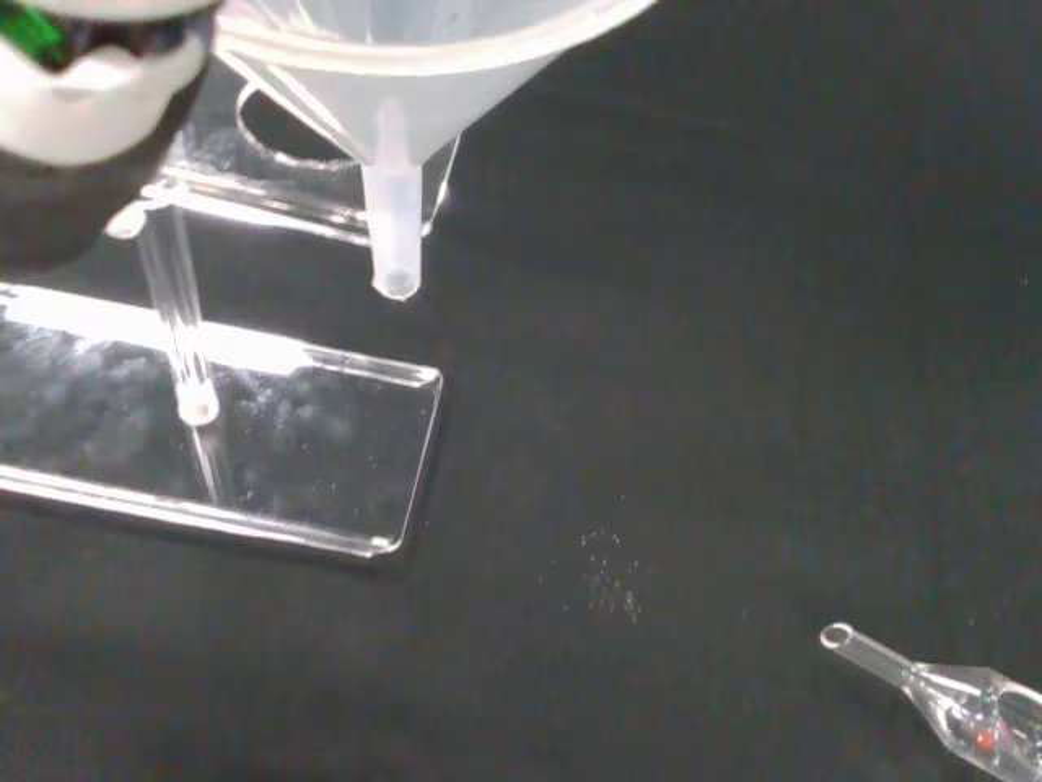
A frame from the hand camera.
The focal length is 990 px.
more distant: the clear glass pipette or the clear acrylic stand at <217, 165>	the clear glass pipette
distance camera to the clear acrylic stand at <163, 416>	17.3 in
